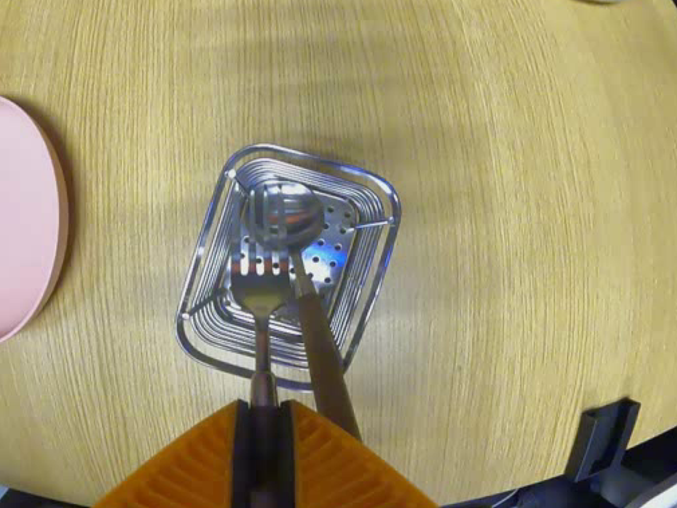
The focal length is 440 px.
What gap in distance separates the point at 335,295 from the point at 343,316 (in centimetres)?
1.7

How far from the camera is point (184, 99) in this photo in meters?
0.26

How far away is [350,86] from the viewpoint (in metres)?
0.27

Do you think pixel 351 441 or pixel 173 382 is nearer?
pixel 351 441

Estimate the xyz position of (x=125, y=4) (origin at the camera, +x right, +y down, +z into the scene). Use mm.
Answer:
(-157, -222, 257)

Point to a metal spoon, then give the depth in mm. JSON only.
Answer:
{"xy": [286, 217], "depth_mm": 257}

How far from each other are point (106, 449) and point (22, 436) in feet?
0.28

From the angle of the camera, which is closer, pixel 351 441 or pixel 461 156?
pixel 351 441

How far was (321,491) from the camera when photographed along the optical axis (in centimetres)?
8.9

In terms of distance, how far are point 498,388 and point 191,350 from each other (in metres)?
0.21

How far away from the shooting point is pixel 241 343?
0.882 ft

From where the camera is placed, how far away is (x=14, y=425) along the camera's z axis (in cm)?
26.4

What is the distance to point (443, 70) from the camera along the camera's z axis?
0.899 feet

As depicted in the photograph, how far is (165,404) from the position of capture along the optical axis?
0.27 metres

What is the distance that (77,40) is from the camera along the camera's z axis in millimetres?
255

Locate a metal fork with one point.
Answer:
[259,300]

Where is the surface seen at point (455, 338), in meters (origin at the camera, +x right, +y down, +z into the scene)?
(0.079, 0.064, 0.282)

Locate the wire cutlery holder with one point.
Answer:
(365, 274)

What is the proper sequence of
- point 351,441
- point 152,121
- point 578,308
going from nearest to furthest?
point 351,441 → point 152,121 → point 578,308

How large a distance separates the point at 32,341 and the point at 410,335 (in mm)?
270
